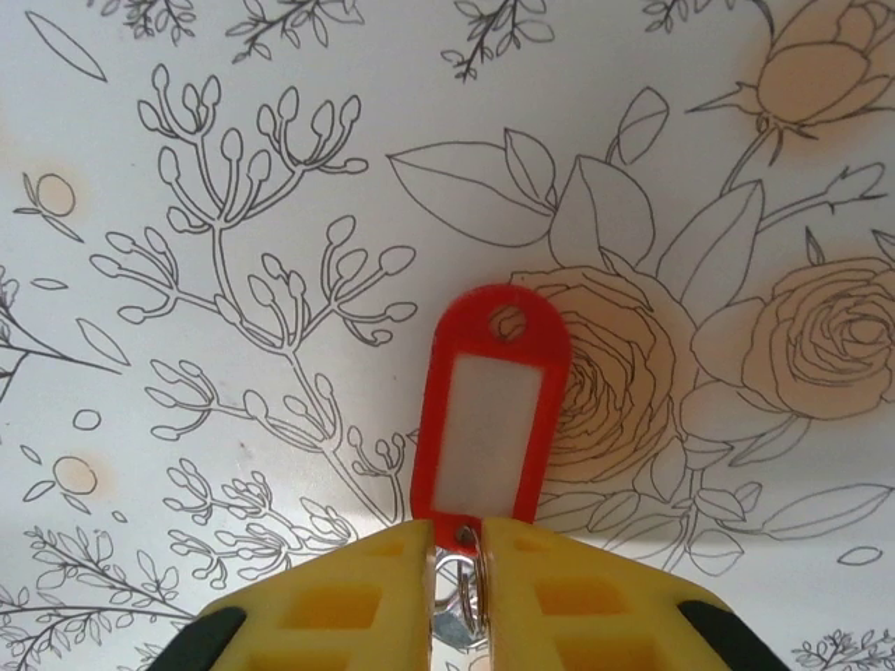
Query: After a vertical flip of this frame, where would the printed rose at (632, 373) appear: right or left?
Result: right
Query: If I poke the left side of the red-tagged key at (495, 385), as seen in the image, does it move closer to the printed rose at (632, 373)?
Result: yes
